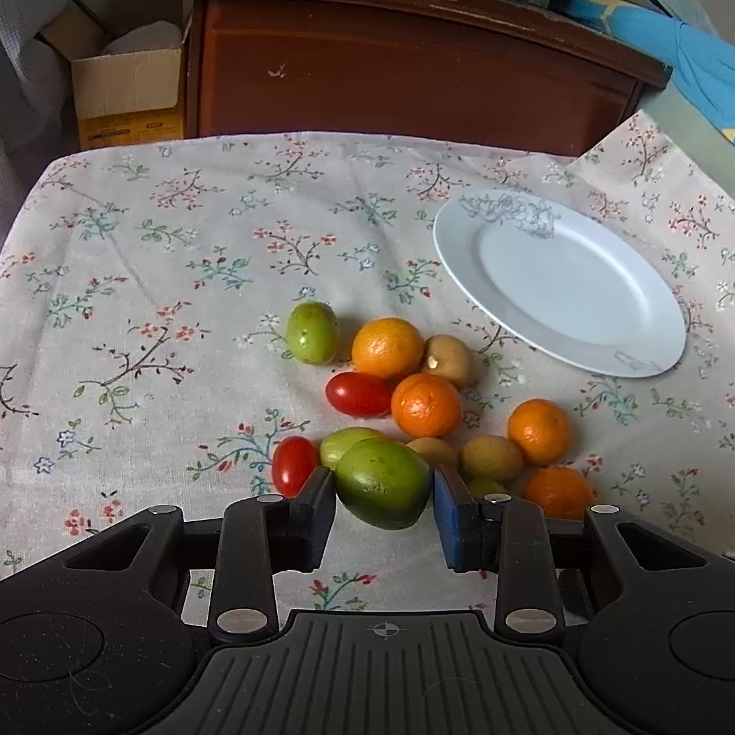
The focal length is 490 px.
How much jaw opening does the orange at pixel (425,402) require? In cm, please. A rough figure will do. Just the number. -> 3
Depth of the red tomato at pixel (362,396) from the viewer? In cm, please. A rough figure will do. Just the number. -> 22
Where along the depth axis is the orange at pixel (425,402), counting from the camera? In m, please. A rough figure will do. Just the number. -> 0.21
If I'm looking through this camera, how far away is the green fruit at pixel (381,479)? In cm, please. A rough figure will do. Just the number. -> 14
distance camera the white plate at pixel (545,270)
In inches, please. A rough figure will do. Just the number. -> 14
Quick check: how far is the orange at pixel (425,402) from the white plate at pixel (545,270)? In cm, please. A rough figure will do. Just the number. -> 19
